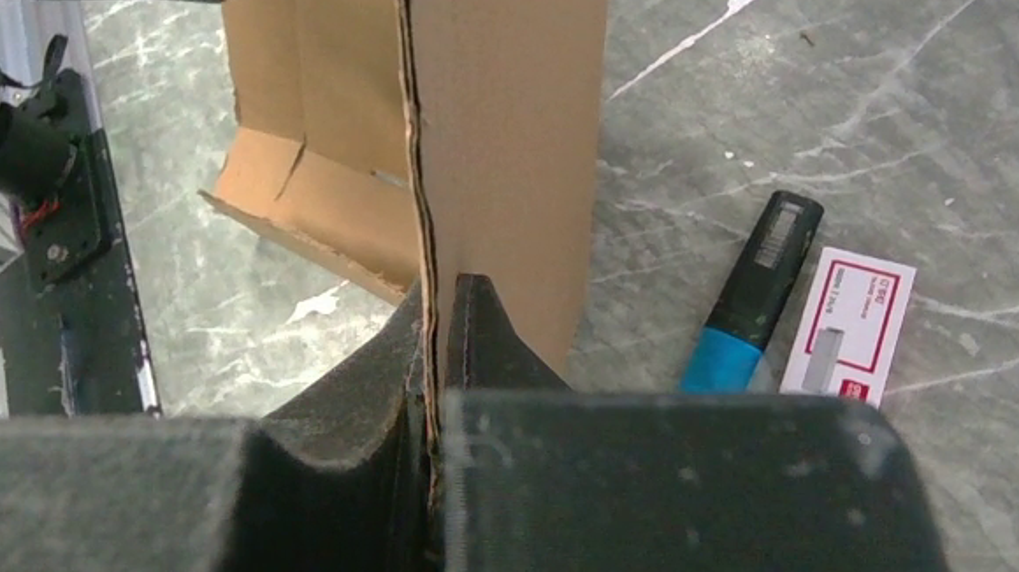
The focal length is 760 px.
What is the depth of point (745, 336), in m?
0.327
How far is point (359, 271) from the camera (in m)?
0.428
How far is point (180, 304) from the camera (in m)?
0.498
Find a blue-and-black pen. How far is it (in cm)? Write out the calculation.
Position in the image: (772, 260)
Endpoints: (725, 284), (781, 312)
Apparent span = sqrt((781 - 725)^2 + (312 - 284)^2) = 63 px
Real span: about 2.6 cm
Depth = focal length * real span / apparent span = 760 * 2.6 / 63 = 31.4 cm
